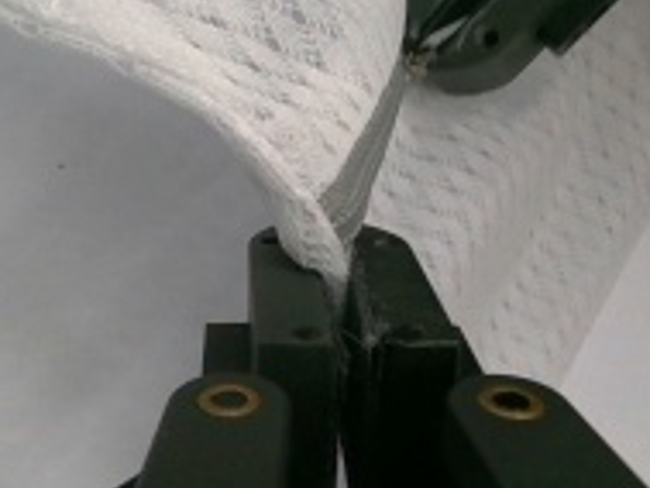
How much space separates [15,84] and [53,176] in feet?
0.061

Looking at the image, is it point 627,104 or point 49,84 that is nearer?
point 49,84

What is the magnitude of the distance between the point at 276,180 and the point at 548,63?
126 millimetres

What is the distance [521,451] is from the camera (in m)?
0.067

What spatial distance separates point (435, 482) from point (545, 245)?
111 millimetres

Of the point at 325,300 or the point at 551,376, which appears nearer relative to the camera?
the point at 325,300

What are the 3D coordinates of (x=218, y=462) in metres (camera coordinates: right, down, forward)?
(-0.009, 0.019, 0.063)

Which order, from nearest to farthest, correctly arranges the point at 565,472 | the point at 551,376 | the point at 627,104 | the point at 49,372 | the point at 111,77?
the point at 565,472
the point at 49,372
the point at 111,77
the point at 551,376
the point at 627,104

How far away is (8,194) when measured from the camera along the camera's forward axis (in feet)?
0.409

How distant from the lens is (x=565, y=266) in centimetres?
18.3

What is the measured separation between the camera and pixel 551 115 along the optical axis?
0.641ft

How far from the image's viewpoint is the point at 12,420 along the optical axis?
11.3cm

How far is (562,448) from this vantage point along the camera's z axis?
6.8cm

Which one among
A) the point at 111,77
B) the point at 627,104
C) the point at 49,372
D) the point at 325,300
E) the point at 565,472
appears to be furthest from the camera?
the point at 627,104

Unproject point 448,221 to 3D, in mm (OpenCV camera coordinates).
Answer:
(26, -5, 164)

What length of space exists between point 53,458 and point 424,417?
0.216 feet

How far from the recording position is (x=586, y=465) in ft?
0.214

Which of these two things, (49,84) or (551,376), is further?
(551,376)

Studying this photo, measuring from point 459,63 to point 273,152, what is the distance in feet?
0.185

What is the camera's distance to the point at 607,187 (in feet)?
0.653

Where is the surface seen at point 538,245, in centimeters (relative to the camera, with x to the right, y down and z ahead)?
(4.9, 0.1, 18.0)

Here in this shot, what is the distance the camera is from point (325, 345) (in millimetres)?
80

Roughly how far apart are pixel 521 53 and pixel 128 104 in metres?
0.073
